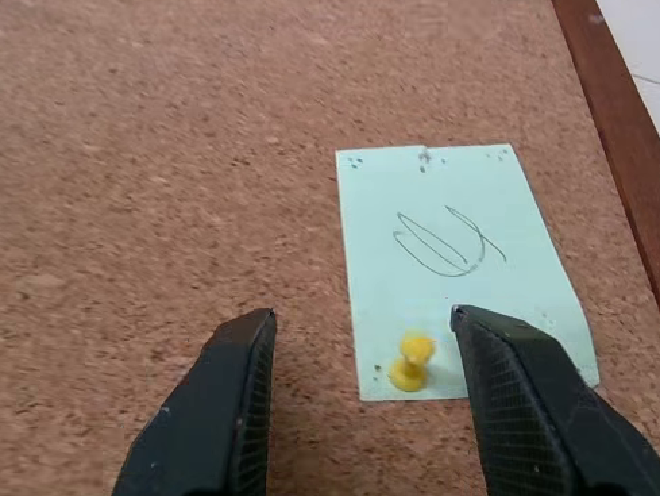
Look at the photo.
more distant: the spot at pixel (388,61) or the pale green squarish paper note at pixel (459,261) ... spot at pixel (388,61)
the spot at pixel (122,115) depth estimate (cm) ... 16
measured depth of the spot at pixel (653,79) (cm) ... 22
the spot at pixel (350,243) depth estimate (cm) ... 13
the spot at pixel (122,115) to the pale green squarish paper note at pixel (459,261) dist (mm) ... 109
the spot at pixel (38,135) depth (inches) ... 6
